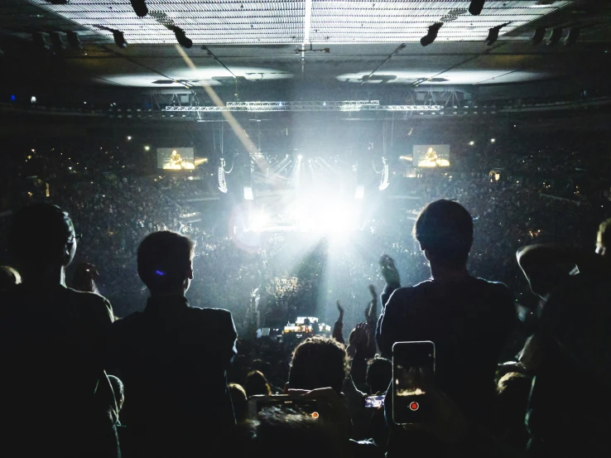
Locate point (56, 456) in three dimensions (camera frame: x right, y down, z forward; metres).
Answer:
(-0.80, 0.73, 1.22)

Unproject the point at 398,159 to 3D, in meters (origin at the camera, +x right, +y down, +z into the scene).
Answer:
(3.08, -2.30, 12.59)

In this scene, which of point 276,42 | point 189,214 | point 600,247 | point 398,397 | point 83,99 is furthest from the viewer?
point 189,214

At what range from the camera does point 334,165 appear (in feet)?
49.2

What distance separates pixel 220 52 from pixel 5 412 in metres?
4.53

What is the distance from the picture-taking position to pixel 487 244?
34.1 feet

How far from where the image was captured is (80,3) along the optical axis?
2961 mm

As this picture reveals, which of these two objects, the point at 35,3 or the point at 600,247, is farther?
the point at 35,3

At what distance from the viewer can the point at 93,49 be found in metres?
4.69

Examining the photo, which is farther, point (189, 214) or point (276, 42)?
point (189, 214)

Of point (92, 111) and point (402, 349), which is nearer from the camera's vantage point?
point (402, 349)

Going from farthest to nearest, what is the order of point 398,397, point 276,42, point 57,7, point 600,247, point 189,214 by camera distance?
point 189,214 > point 276,42 > point 57,7 > point 600,247 > point 398,397

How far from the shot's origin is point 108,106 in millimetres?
9492

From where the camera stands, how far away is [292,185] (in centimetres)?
2042

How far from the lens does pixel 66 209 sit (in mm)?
10906

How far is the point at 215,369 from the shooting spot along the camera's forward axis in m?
1.28

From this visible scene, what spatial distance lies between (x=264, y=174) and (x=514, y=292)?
41.6ft

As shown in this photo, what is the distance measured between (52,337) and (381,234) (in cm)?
1350

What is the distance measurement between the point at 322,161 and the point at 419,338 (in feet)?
50.6

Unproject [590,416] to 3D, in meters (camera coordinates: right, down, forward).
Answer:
(0.94, 0.62, 1.25)

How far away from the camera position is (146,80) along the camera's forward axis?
6.98 m

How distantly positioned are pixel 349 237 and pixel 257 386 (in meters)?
13.8

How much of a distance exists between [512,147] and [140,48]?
13091 millimetres
